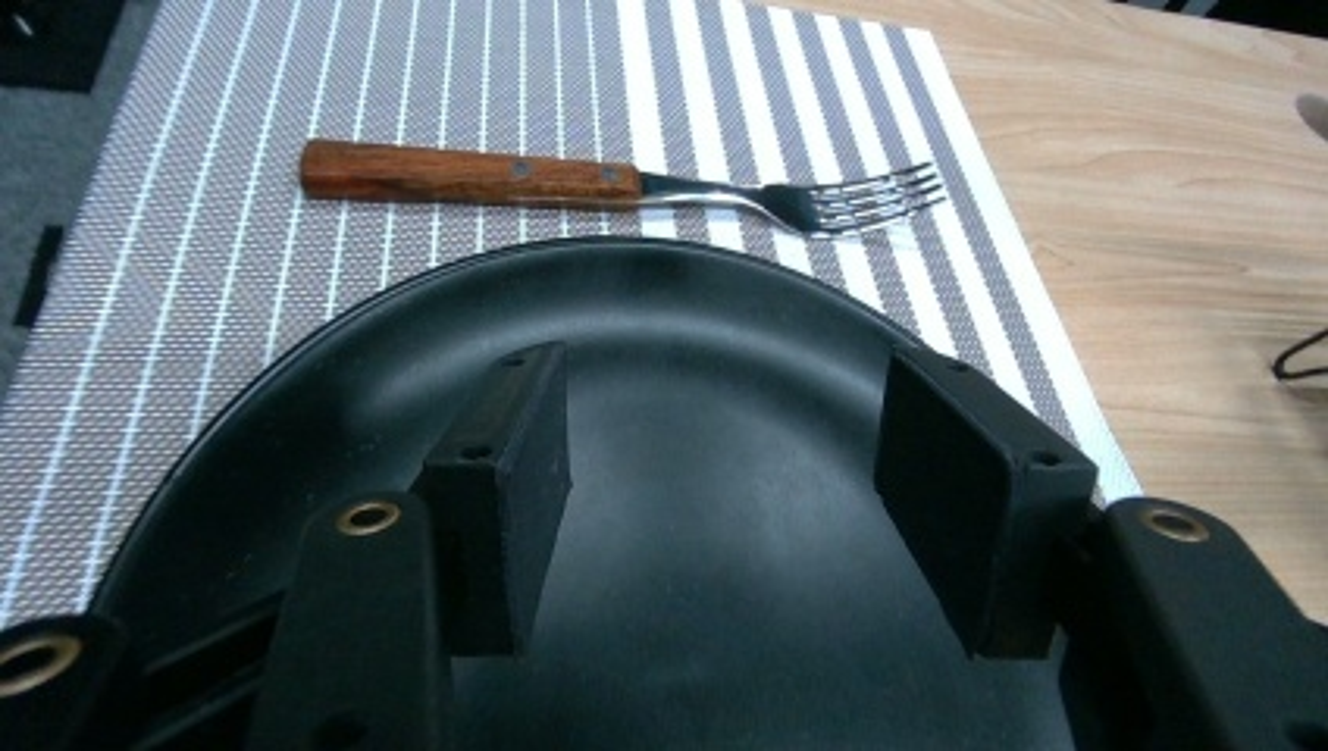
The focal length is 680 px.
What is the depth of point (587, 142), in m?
0.23
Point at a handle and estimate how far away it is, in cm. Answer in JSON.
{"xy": [349, 170], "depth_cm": 19.9}
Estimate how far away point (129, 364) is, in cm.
16.5
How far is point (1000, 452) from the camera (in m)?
0.07
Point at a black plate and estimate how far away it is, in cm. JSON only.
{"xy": [740, 627], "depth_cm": 15.9}
